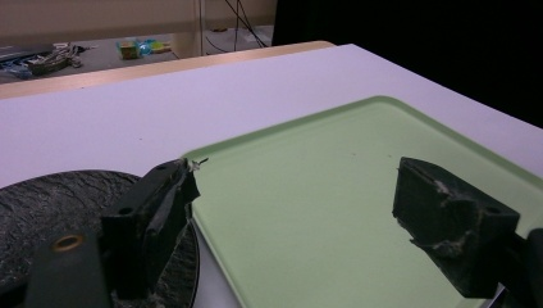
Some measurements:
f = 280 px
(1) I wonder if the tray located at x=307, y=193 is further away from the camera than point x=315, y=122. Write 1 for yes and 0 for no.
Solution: 0
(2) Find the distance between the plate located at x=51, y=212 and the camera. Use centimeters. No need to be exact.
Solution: About 24 centimeters
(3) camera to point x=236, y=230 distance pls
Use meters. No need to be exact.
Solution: About 0.26 meters
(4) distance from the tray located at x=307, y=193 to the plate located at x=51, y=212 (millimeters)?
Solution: About 235 millimeters
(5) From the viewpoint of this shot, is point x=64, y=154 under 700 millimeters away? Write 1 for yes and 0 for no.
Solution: 1
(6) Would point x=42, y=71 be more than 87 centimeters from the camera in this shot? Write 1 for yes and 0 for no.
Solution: 1
